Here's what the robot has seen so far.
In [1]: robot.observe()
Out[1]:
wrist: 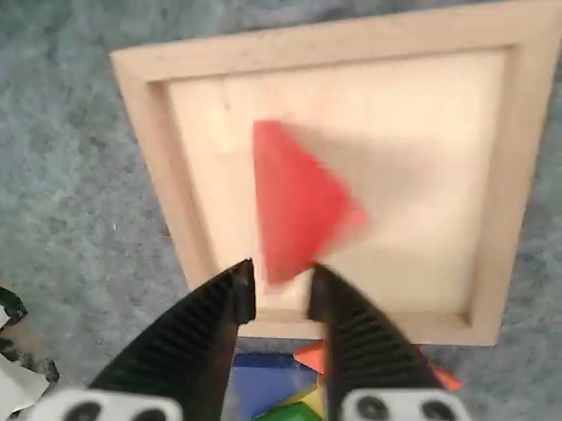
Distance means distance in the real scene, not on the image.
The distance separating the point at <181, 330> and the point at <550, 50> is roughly 4.8 in.
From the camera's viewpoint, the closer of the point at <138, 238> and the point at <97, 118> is the point at <97, 118>.
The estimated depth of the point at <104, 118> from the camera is 5.8 in.
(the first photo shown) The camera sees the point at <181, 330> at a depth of 3.8 in.
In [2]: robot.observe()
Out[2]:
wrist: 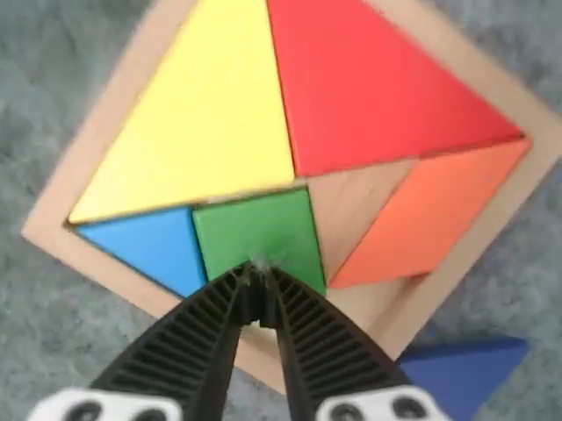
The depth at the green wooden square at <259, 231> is 4.8 in.
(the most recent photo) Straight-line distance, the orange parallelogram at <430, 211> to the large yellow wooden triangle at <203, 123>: 2.9 in.
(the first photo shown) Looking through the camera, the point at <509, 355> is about 7.1 in away.
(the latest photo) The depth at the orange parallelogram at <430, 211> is 4.8 in.
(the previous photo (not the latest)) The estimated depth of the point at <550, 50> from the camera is 4.3 in.
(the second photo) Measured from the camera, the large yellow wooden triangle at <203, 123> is 4.5 in away.
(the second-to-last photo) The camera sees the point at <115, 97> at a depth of 5.6 in.
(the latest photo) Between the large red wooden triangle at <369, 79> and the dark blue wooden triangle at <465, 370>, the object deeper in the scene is the dark blue wooden triangle.
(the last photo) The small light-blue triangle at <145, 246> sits 4.8 in from the camera.
